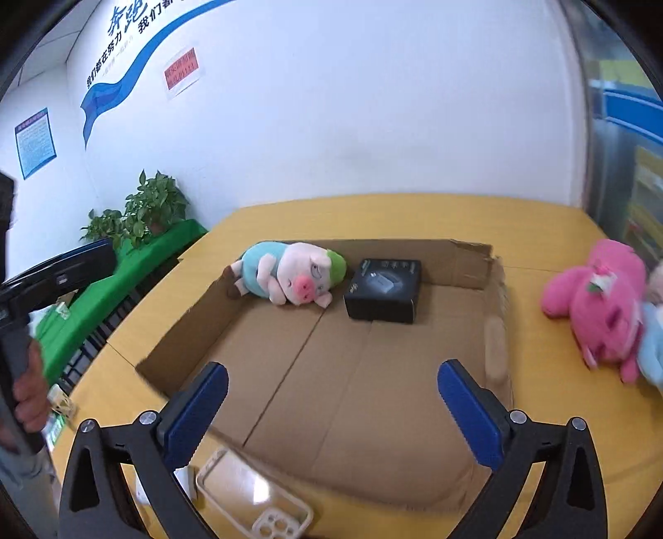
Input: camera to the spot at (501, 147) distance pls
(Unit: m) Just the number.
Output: 0.551
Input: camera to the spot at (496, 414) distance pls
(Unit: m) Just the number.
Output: 0.064
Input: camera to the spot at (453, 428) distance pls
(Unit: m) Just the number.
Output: 0.222
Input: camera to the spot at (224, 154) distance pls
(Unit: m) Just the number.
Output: 0.893
